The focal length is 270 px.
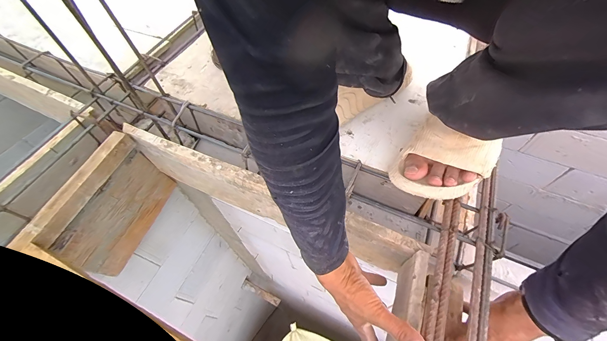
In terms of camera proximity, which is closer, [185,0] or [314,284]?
[314,284]

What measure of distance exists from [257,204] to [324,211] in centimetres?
30.7

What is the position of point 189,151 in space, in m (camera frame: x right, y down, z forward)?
(-0.221, -0.037, 0.524)

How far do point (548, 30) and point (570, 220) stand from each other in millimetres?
1714

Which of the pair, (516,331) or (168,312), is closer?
(516,331)

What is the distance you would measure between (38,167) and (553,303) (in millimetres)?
849

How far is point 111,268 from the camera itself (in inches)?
26.00

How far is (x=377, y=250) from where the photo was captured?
477mm

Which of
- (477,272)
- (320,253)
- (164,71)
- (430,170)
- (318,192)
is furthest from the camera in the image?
(164,71)

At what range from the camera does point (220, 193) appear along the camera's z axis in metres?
0.628

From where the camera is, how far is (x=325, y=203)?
28.6 cm

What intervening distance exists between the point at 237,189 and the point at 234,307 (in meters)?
1.538

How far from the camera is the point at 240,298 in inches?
72.63

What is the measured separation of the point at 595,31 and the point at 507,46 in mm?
90

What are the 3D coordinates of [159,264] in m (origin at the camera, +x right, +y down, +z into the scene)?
(-0.466, 0.303, 0.872)

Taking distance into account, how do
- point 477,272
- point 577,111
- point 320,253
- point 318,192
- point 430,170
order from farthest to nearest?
point 430,170, point 477,272, point 320,253, point 318,192, point 577,111

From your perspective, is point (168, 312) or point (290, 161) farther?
point (168, 312)

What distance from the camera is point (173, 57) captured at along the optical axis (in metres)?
0.656

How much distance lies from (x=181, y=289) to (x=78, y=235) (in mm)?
619

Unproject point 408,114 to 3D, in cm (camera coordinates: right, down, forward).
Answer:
(20.6, -11.0, 53.1)

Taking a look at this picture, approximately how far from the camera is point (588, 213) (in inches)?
52.61

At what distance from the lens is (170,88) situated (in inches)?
23.31

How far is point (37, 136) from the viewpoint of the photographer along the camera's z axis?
5.495 ft
